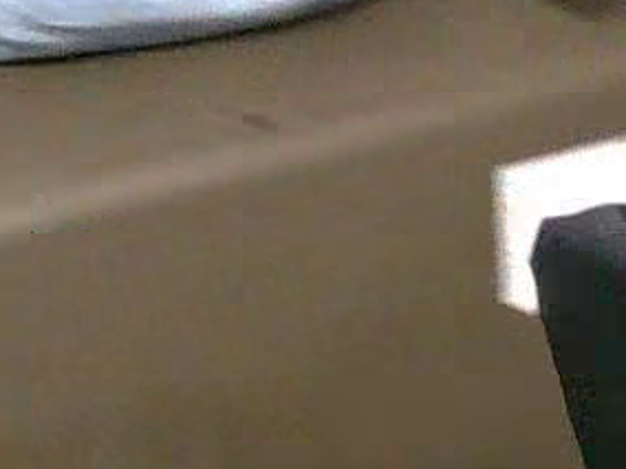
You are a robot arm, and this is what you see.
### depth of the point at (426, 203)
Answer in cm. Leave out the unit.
28.7

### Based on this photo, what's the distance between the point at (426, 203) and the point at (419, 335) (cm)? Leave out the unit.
4.5

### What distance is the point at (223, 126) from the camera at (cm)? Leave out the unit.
26.5

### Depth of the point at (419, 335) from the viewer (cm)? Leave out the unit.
30.2

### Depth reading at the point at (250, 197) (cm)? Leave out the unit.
26.1

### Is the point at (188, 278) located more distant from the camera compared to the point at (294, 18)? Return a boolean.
False

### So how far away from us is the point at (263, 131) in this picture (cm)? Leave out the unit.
26.6

